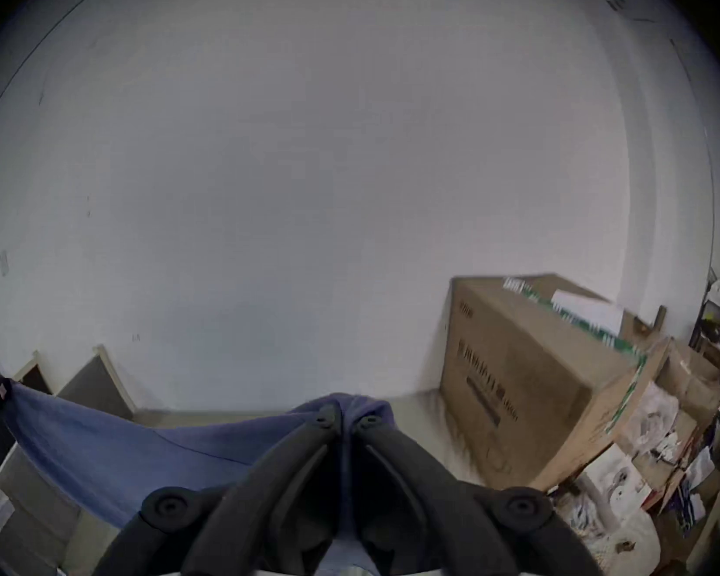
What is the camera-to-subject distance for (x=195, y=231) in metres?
0.654

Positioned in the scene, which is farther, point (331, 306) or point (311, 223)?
point (331, 306)

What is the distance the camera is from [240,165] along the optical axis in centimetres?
61.7

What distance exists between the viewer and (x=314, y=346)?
2.761 feet

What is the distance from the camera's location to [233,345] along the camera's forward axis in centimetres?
79.3

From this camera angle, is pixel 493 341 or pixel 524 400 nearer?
pixel 524 400

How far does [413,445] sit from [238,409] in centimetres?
108.0

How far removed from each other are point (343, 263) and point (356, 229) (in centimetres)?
11.2

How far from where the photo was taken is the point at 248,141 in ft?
1.956

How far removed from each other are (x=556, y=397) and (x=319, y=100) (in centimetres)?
94.4

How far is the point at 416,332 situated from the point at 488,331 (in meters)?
0.293

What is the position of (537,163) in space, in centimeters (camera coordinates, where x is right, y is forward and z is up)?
(66.7, 70.6, 47.6)

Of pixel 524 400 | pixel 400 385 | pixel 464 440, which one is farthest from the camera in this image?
pixel 400 385

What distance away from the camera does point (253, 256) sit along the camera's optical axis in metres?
0.713

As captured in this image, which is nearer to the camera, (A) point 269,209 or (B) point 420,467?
(B) point 420,467

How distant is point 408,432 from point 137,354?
3.788ft

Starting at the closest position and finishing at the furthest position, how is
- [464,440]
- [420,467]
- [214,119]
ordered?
[420,467]
[214,119]
[464,440]

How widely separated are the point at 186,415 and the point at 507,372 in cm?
124.2

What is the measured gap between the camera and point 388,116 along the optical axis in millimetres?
628

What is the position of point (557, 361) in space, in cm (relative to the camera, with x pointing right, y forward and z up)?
(39.7, 37.7, -13.8)

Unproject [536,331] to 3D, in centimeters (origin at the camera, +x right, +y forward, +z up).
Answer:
(41.7, 48.2, -9.5)

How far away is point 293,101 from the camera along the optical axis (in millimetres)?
575

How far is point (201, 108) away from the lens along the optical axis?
52.6 centimetres
